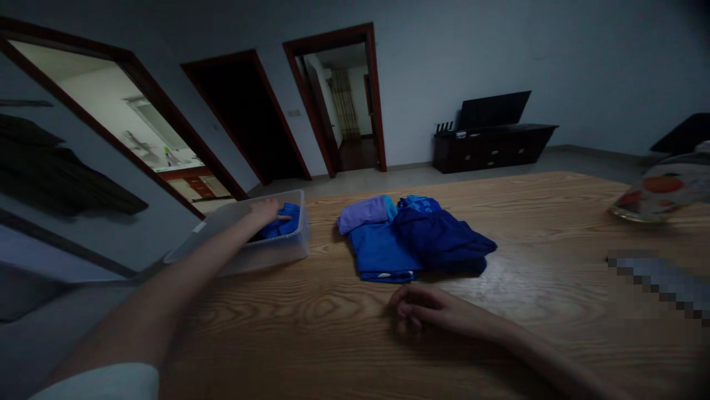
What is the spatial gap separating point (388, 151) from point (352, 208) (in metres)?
2.315

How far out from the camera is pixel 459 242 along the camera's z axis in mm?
356

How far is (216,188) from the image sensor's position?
9.707 feet

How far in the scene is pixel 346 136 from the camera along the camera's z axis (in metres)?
5.639

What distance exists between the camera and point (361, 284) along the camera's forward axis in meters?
0.376

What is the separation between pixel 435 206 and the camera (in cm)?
54.0

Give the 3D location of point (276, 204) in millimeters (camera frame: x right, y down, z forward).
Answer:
(-233, 24, 530)

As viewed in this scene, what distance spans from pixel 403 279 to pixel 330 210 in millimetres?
418

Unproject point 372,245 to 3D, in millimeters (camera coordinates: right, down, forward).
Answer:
(56, 161, 442)

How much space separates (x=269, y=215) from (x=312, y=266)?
8.16 inches

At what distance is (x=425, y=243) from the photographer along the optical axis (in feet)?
1.213

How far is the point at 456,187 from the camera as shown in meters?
0.731

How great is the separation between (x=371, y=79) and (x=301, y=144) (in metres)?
1.346

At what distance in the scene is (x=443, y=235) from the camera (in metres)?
0.374

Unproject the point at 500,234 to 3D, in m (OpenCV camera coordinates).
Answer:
(0.393, 0.125, 0.448)

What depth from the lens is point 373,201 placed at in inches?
20.44

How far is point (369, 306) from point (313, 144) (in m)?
2.630

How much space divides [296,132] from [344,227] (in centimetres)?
242.7
